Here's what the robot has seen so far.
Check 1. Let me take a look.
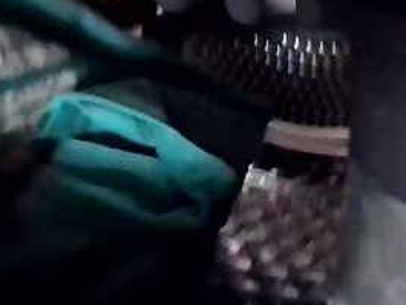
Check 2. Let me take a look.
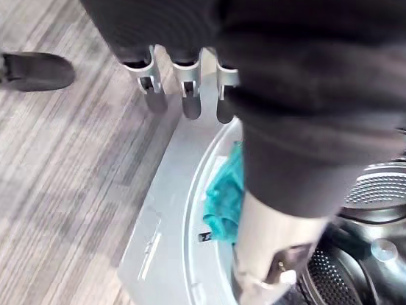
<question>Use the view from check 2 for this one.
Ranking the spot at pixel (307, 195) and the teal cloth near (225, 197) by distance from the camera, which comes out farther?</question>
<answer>teal cloth near (225, 197)</answer>
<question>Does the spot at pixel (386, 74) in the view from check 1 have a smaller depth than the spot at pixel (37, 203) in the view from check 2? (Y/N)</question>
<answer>Y</answer>
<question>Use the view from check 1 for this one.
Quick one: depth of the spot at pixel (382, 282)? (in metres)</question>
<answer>0.069</answer>
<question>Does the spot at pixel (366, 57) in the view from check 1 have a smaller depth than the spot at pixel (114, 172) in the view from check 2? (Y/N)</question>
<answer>Y</answer>
